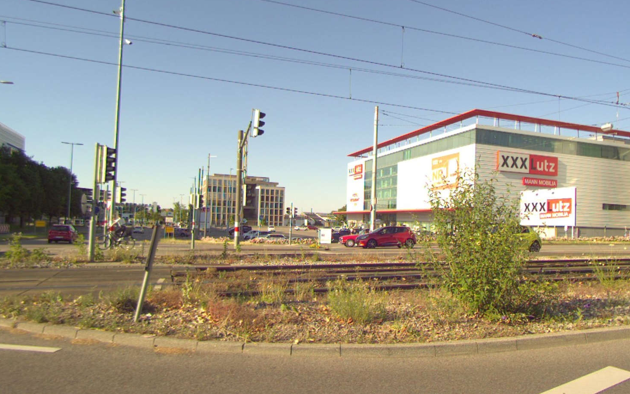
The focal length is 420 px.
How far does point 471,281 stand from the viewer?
5406 mm

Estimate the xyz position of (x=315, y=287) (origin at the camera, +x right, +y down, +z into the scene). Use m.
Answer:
(0.01, 1.84, 8.96)

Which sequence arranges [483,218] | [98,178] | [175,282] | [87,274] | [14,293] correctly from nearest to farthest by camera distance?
[483,218], [14,293], [175,282], [87,274], [98,178]

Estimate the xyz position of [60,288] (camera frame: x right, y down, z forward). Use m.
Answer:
(-4.89, 1.70, 8.30)

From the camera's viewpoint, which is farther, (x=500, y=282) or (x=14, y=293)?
(x=14, y=293)

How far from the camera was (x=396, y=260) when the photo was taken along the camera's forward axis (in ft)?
48.9

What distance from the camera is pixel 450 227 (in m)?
5.69

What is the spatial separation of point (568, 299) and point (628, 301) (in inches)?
36.7

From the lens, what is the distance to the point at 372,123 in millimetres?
38438

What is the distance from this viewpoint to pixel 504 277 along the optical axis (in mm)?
5036

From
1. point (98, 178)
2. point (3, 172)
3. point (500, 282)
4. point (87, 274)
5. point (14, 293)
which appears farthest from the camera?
point (3, 172)

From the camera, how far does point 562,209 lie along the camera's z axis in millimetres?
47767

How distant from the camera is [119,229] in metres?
21.9

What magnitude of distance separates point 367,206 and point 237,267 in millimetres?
26049

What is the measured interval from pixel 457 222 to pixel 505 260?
787mm

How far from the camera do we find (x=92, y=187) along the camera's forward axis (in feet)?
43.7

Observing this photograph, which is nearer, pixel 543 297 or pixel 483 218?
pixel 483 218

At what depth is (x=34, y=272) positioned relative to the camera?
10.4m

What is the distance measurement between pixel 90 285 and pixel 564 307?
28.4ft

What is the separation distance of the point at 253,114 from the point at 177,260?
7.64 m

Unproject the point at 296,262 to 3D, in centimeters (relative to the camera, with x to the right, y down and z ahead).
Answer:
(-57, 203, 1360)

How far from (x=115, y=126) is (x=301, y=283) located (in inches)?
707

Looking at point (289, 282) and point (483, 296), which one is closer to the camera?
point (483, 296)
